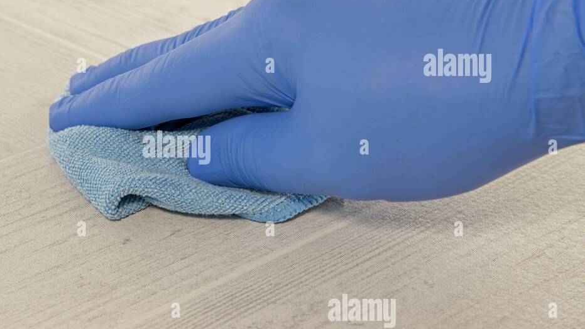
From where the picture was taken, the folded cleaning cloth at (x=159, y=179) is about 60.5 centimeters away.
